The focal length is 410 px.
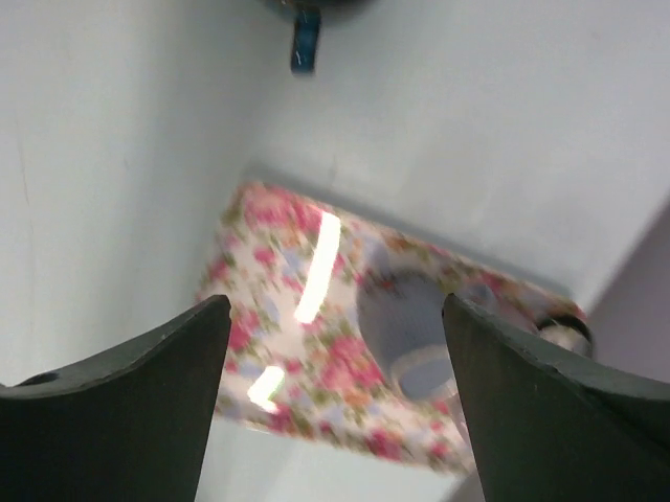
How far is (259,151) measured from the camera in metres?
0.27

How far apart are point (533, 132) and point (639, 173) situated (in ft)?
0.29

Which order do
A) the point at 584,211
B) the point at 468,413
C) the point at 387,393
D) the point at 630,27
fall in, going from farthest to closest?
1. the point at 387,393
2. the point at 584,211
3. the point at 630,27
4. the point at 468,413

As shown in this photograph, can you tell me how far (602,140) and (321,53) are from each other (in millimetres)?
202

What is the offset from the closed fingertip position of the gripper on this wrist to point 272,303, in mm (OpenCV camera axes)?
(-51, 23, 173)

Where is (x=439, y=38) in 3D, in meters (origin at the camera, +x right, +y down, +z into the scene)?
(0.061, -0.133, 0.250)

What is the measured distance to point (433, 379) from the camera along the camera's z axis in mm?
248

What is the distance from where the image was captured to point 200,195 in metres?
0.28

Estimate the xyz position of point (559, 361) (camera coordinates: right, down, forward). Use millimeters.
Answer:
(45, 22, 83)

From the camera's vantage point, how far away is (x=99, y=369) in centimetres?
7.9

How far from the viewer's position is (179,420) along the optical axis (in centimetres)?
10.0

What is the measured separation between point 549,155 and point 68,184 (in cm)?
33.3

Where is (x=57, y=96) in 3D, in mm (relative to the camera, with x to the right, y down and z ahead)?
(-177, -98, 253)

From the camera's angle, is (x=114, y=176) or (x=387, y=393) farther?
(x=387, y=393)

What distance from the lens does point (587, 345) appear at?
0.30 meters

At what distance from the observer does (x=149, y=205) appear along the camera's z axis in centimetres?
28.6

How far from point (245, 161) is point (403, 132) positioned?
0.11 m

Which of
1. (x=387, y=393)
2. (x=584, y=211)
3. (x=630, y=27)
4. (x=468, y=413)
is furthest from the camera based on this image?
(x=387, y=393)

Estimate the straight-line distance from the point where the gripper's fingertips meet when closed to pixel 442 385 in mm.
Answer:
135

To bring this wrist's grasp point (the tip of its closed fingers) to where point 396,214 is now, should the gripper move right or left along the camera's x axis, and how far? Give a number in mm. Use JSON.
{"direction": "right", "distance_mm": 42}

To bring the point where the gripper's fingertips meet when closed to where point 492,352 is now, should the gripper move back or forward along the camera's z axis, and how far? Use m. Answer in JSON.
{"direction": "back", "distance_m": 0.048}

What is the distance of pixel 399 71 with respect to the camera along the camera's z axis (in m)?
0.26

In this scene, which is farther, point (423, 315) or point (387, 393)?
point (387, 393)

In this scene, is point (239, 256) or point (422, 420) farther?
point (422, 420)

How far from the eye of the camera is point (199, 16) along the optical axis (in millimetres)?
239

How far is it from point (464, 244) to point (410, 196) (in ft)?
0.19

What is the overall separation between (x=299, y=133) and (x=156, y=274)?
0.502 ft
